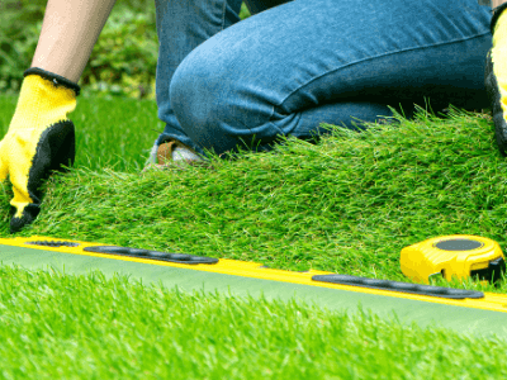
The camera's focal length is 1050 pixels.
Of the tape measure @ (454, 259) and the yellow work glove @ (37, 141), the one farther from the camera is the yellow work glove.
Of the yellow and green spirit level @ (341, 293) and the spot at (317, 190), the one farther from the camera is the spot at (317, 190).
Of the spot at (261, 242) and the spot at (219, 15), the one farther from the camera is the spot at (219, 15).
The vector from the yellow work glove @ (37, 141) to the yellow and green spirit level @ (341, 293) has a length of 47.7 centimetres.
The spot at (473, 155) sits 97.8 centimetres from the camera.
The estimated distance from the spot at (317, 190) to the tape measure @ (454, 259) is 21.0 centimetres.
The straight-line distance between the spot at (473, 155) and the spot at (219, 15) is 43.1 centimetres.
